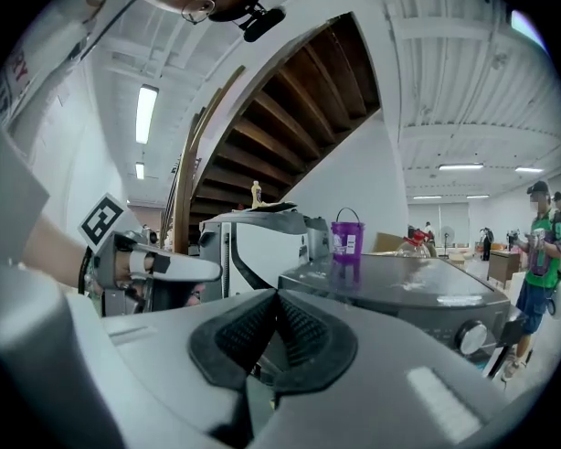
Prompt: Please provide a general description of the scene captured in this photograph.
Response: The photograph shows a large, bright indoor space with white walls, a white ceiling and fluorescent lights, viewed through a wide-angle lens. A dark gripper occupies the foreground, with a grey appliance-like object and a small pail behind it, and a wooden staircase rises above them. Several people are visible around the edges and in the background.

Prompt: Can you tell how far the purple bucket located at <346, 238> is from the camera?
Response: About 59cm.

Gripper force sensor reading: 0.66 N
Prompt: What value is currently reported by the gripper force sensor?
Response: 0.66 N

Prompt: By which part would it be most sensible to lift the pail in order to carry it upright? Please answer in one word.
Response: Handle

